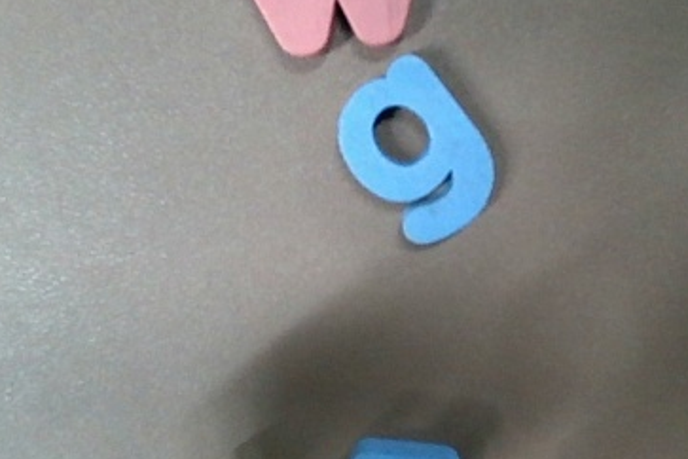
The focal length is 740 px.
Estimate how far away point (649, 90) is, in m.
0.143
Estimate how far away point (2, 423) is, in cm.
15.7
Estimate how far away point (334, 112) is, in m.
0.144
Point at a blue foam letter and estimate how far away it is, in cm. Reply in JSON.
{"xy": [455, 164], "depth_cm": 13.7}
